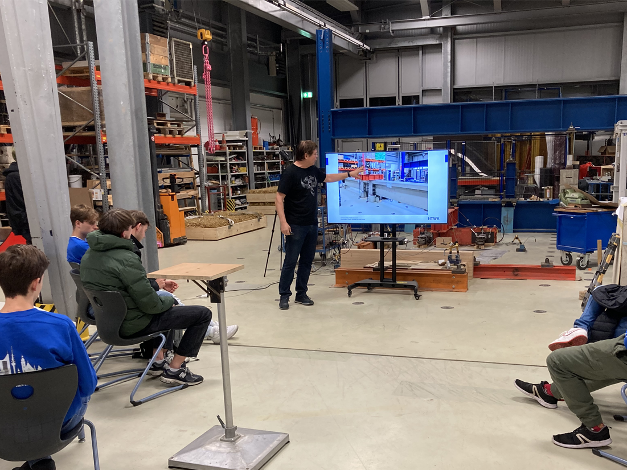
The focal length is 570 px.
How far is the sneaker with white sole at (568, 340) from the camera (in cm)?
351.2
